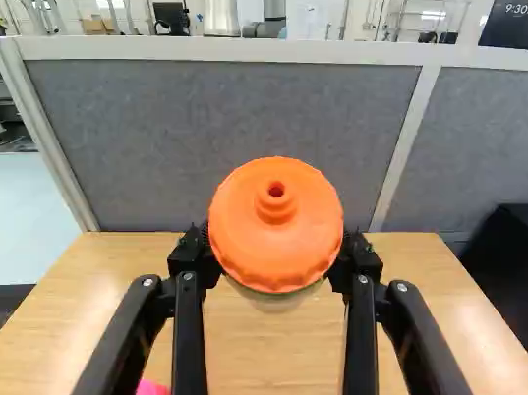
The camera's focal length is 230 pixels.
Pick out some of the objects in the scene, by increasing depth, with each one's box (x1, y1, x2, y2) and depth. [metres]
- gray partition panel: [27, 60, 420, 231]; 0.572 m
- cardboard box: [82, 19, 115, 35]; 4.475 m
- black monitor: [152, 2, 189, 35]; 4.775 m
- black monitor: [439, 31, 458, 44]; 5.143 m

